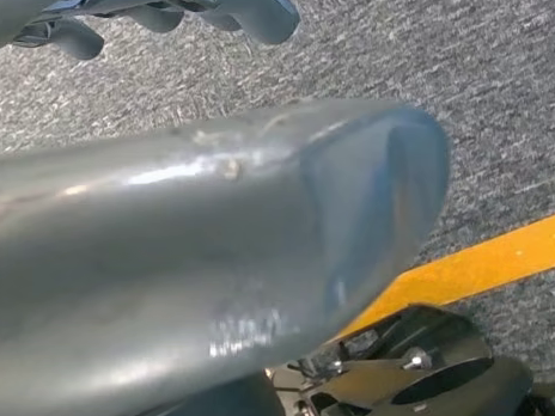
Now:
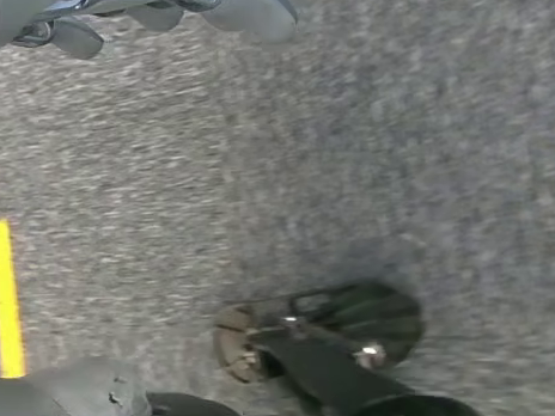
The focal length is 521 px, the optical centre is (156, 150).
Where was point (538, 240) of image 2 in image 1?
out of view
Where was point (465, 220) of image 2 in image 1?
[531, 152]
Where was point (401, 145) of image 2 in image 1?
[432, 94]
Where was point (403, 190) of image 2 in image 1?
[450, 140]
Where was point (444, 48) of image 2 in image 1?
out of view
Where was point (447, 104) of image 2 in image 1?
[468, 38]
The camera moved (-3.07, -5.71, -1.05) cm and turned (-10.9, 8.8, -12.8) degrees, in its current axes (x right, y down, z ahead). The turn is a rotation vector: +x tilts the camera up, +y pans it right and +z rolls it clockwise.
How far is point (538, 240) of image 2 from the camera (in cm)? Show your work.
Match in image 1: out of view, so can't triangulate
Depth ≈ 30.6 cm
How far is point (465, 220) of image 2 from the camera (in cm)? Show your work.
Match in image 1: (531, 152)
Lens distortion: small
With the camera's turn undone = (531, 152) rotated by (10.9, -8.8, 12.8) degrees = (424, 125)
Parallax in y = 125 - 220 = -95 px
Pixels from centre = 125 - 150 = -25 px
Depth = (focal length · move down - pixels from centre · move ahead) / parallax = (521 · (-5.71) - (-25) · (-1.05)) / (-95) = (-2974.91 - 26.25) / (-95) = -3001.16 / (-95) = 31.6 cm
